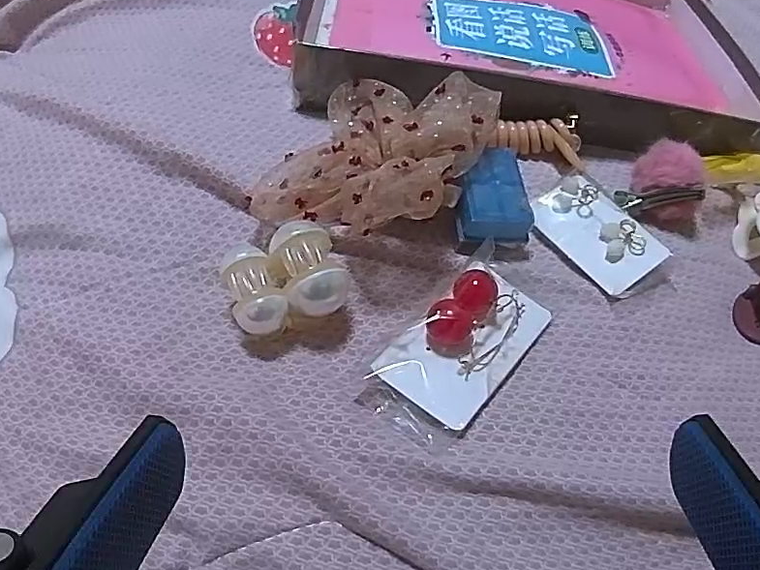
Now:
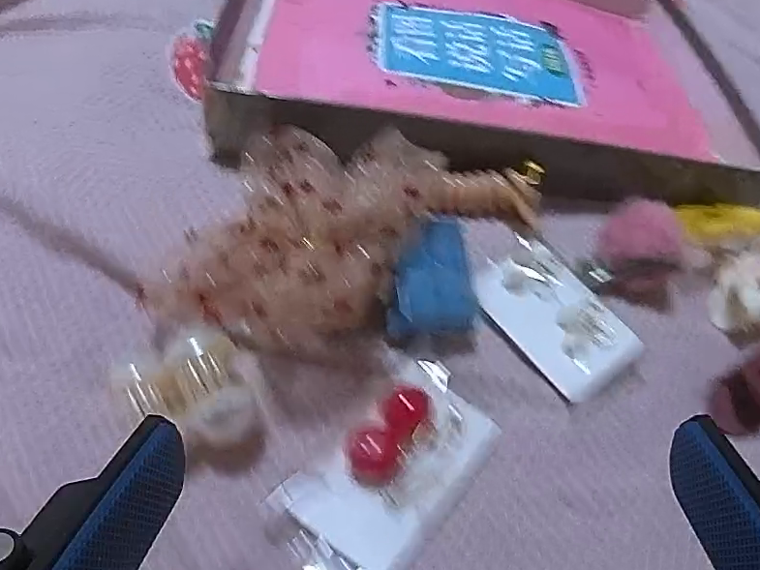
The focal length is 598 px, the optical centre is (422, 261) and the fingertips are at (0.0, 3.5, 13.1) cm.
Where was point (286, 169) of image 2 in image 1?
[366, 111]
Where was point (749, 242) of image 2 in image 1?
out of view
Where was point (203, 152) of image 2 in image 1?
[291, 105]
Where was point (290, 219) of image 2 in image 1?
[373, 146]
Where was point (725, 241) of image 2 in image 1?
[744, 182]
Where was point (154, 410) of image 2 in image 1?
[261, 291]
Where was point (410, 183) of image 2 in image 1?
[476, 113]
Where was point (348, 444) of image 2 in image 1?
[424, 320]
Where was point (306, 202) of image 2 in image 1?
[387, 130]
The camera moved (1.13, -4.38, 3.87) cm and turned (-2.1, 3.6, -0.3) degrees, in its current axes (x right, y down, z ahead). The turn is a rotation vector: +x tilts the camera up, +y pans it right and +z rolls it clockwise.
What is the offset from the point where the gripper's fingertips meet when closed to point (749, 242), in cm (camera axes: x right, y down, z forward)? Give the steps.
Same point in image 1: out of view, so can't triangulate
Estimated depth ≈ 26.1 cm
Right of the camera ≈ 16.0 cm
Down from the camera ≈ -0.9 cm
From the fingertips = (right, down, depth) − fingertips = (16.0, -0.9, 26.1) − (0.0, 3.5, 13.1) = (16.0, -4.4, 13.0) cm
If I closed now, would that point be between the fingertips? no
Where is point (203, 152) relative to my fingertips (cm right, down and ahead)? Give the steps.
Same point in image 1: (291, 105)
Lens distortion: small
Corrected for the turn = (291, 105) rotated by (2.1, -3.6, 0.3) degrees = (250, 78)
Disparity in y = 78 − 152 = -74 px
Pixels from centre = 78 − 261 = -183 px
Depth = (focal length × move down − pixels from centre × move ahead) / disparity = (598 × (-4.38) − (-183) × 3.87) / (-74) = (-2619.24 − (-708.21)) / (-74) = -1911.03 / (-74) = 25.8 cm
Right of the camera ≈ -10.0 cm
Down from the camera ≈ -5.0 cm
From the fingertips = (right, down, depth) − fingertips = (-10.0, -5.0, 25.8) − (0.0, 3.5, 13.1) = (-10.0, -8.5, 12.7) cm
If I closed now, would that point be between the fingertips? no
